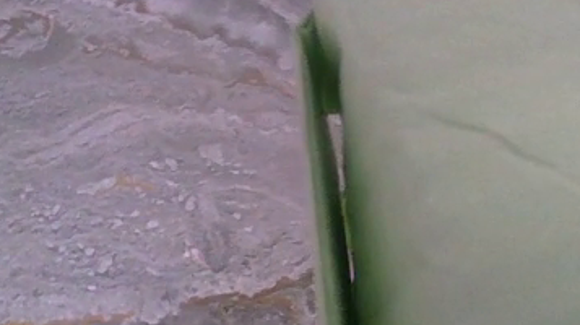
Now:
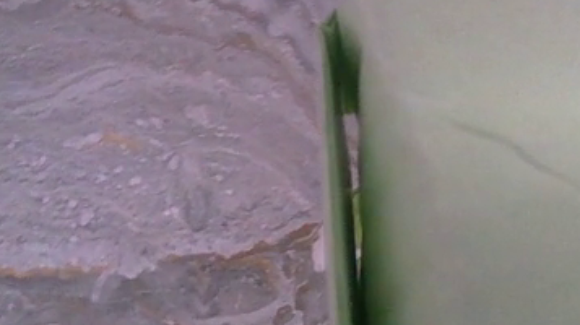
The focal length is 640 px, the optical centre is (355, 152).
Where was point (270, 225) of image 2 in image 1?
[291, 260]
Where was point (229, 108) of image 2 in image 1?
[244, 144]
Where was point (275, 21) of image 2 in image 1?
[284, 55]
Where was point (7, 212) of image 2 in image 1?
[22, 264]
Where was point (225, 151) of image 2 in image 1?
[241, 189]
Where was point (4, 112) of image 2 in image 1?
[13, 162]
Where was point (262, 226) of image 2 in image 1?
[283, 262]
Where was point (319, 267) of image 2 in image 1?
hidden
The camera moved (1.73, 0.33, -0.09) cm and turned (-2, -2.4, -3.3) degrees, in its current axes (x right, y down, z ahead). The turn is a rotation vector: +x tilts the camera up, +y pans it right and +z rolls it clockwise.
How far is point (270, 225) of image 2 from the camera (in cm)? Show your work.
Same point in image 1: (291, 260)
Lens distortion: small
Without the rotation = (291, 260) rotated by (2, 2.4, 3.3) degrees = (313, 234)
Shift in x = 313 - 270 = 43 px
Pixels from centre = 313 - 355 = -42 px
Depth = (focal length * move right - pixels from centre * move ahead) / shift = (640 * 1.73 - (-42) * (-0.09)) / 43 = (1107.2 - 3.78) / 43 = 1103.42 / 43 = 25.7 cm
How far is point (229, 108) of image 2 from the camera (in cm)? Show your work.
Same point in image 1: (244, 144)
Lens distortion: small
Without the rotation = (244, 144) rotated by (2, 2.4, 3.3) degrees = (273, 116)
Shift in x = 273 - 229 = 44 px
Pixels from centre = 273 - 355 = -82 px
Depth = (focal length * move right - pixels from centre * move ahead) / shift = (640 * 1.73 - (-82) * (-0.09)) / 44 = (1107.2 - 7.38) / 44 = 1099.82 / 44 = 25.0 cm
